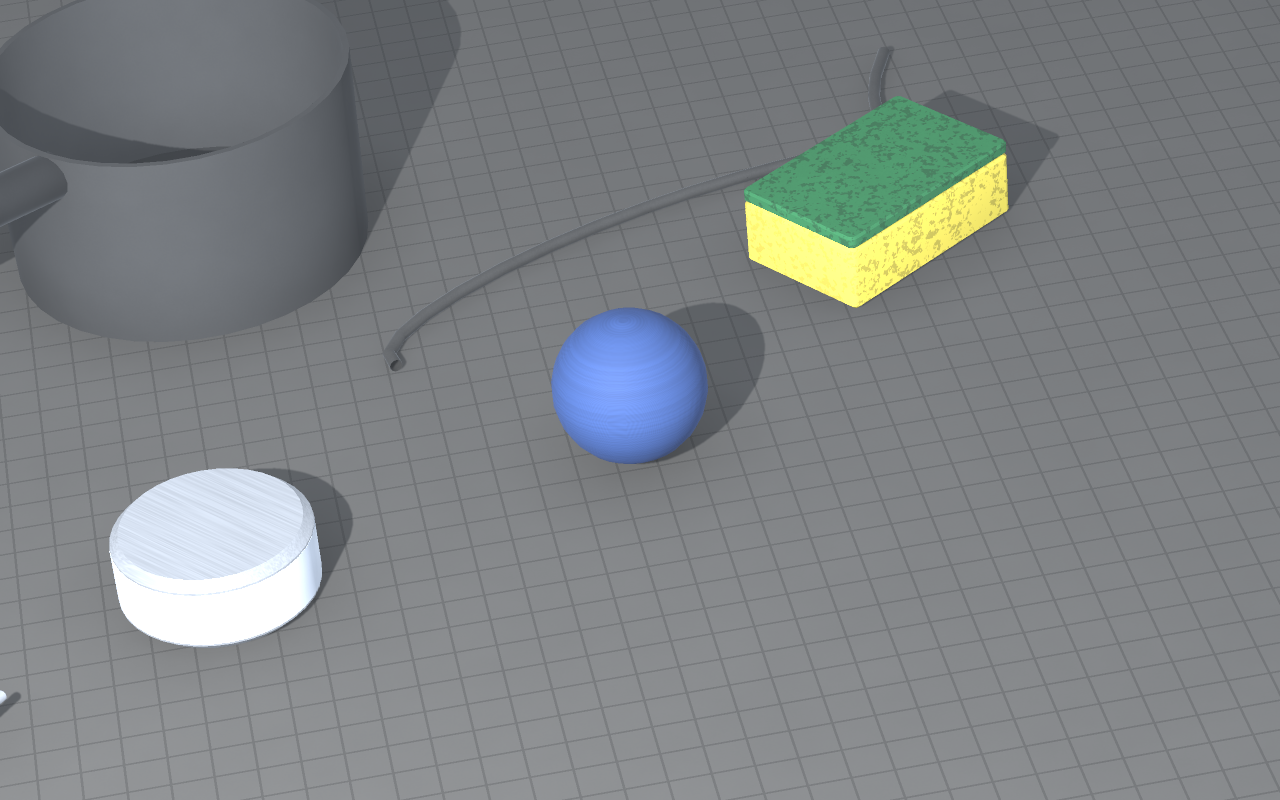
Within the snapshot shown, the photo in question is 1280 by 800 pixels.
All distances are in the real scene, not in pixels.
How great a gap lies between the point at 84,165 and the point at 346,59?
13.6 centimetres

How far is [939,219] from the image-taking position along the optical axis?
1.92 meters

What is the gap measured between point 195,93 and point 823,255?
33.8 cm

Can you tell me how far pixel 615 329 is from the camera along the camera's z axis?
5.861 ft

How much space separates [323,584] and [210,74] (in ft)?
1.19

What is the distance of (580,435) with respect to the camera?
70.61 inches

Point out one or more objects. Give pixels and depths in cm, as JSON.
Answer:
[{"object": "ball", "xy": [629, 385], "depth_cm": 177.6}]

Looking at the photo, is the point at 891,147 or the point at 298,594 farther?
the point at 891,147

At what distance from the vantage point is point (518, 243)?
1.97m

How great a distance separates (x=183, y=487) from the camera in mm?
1772

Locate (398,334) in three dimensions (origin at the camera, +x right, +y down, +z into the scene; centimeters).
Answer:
(-10.8, -2.9, 190.6)

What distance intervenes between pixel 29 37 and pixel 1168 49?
54.8 cm

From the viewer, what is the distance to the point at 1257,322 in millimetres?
1869

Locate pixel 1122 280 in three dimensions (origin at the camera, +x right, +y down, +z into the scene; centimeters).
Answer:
(21.6, -5.4, 190.5)

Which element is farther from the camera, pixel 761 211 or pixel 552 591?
pixel 761 211

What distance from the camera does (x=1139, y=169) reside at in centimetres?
197.9

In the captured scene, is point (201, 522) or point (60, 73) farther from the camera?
point (60, 73)

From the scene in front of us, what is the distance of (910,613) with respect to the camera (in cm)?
171.9
